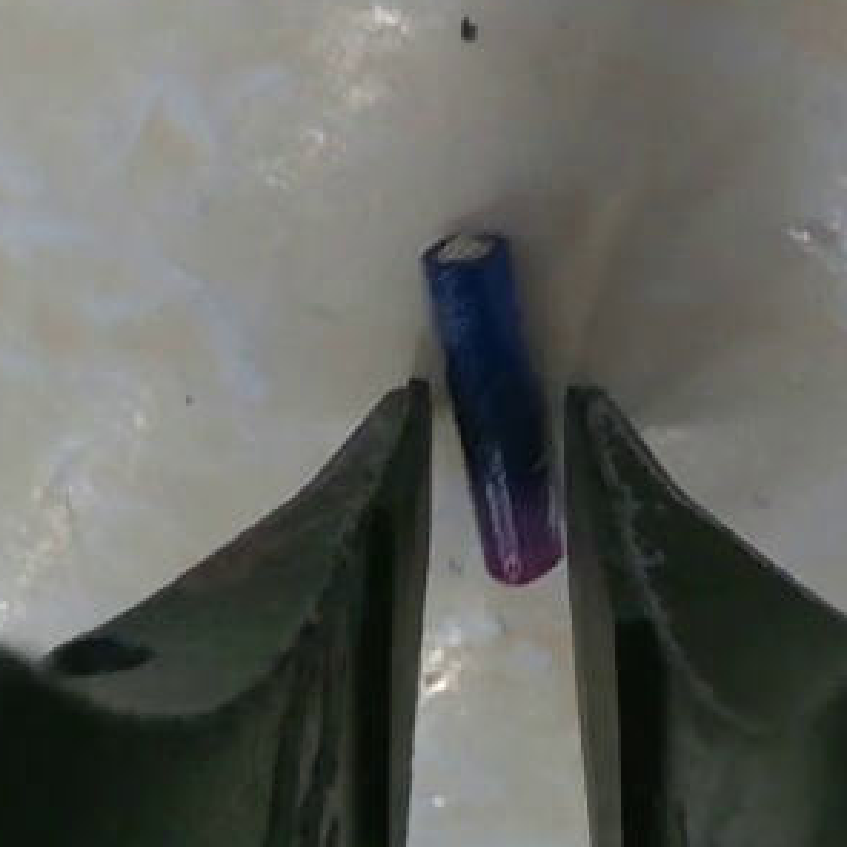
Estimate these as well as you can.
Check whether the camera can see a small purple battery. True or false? True
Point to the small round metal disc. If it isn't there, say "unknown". unknown
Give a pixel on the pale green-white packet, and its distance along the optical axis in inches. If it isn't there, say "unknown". unknown
